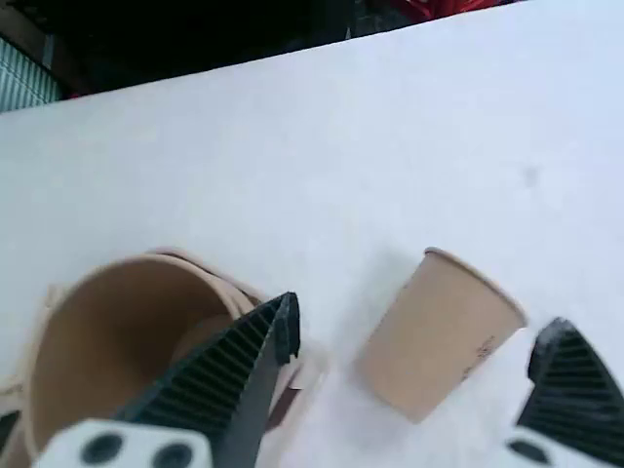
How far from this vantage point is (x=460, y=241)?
1.035ft

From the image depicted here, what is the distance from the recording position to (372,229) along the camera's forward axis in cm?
32.6

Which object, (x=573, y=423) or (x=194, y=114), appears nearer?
(x=573, y=423)

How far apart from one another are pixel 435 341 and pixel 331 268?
104 mm

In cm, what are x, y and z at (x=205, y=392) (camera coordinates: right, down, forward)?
(-2.4, 3.2, 9.0)

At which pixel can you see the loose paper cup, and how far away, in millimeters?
[444,332], 239 millimeters

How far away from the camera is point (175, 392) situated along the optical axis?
8.9cm

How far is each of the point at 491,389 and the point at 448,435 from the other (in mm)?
41

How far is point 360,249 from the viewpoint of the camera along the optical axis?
32.3 centimetres

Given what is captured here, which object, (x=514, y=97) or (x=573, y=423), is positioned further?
(x=514, y=97)

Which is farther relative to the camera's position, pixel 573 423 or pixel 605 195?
pixel 605 195

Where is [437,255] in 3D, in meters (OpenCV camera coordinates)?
(0.068, 0.013, 0.258)

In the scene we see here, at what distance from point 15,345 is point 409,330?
29.3cm

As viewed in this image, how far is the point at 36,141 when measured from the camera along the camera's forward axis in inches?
15.37

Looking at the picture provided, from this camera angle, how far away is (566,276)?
0.300m

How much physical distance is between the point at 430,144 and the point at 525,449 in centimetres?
28.9

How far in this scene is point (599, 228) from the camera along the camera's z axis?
1.004 ft

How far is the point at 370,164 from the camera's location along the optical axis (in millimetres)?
340
